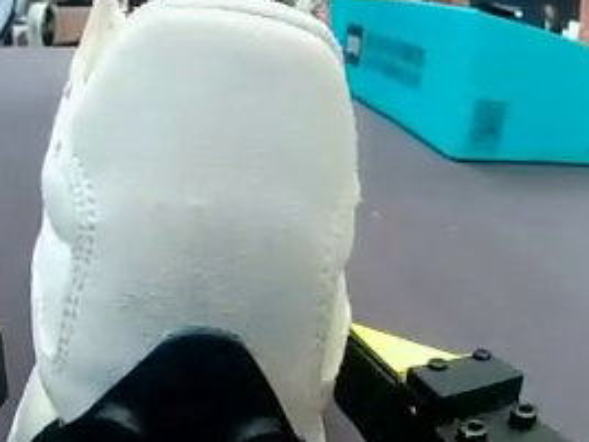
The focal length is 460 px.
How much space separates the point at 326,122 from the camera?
0.07 m

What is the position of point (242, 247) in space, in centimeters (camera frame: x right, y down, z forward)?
(-0.8, 0.4, 6.9)

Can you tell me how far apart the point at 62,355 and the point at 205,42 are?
60 millimetres

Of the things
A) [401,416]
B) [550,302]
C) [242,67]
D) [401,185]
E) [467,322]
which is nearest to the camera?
[242,67]

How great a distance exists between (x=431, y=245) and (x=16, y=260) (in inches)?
9.03

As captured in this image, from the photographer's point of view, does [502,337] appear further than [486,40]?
No

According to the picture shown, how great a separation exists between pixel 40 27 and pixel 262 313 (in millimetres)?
2196

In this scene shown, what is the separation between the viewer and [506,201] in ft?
1.17

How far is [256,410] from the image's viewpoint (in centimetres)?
7.5

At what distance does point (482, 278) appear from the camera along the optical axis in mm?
247

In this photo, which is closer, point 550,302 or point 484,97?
point 550,302

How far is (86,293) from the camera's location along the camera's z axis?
0.07m

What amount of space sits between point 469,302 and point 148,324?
193mm

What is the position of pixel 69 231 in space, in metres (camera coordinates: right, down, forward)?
(-0.038, 0.002, 0.072)

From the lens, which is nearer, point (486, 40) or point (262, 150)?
point (262, 150)

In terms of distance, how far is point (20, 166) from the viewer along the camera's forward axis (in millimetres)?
280

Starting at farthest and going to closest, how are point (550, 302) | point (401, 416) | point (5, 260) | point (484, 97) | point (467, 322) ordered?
point (484, 97) → point (550, 302) → point (467, 322) → point (5, 260) → point (401, 416)

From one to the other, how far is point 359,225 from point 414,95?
253 millimetres

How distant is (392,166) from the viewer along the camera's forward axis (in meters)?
0.39

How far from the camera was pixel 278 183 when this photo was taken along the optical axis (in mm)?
68

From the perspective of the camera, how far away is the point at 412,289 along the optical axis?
230 mm

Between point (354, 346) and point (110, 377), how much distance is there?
0.06 metres

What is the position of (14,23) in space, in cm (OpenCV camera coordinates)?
(-183.9, -133.0, 248.3)
